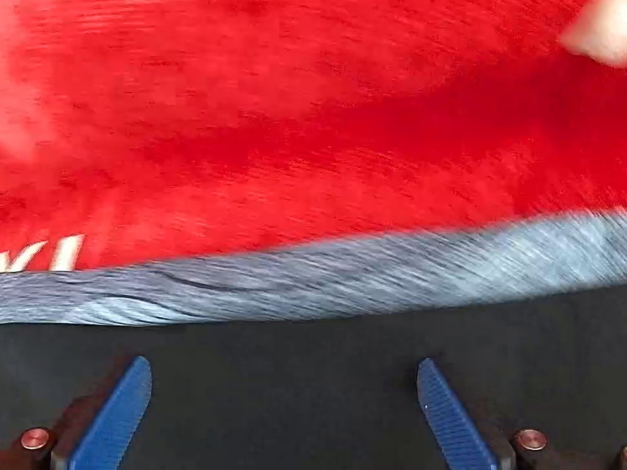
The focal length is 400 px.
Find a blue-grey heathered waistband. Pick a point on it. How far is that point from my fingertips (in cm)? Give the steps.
Where the fingertips would meet: at (280, 352), depth ≈ 13.1 cm
Blue-grey heathered waistband: at (279, 279), depth ≈ 16.4 cm
Forward = object depth − fingertip depth = 16.4 − 13.1 = 3.3 cm
Right of the fingertips ≈ 0.0 cm
Down from the fingertips ≈ -2.2 cm
Straight-line distance = √(forward² + right² + down²) = √(3.3² + 0.0² + (-2.2)²) = 4.0 cm
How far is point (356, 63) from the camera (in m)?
0.130
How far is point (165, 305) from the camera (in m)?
0.174
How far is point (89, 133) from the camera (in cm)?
15.3
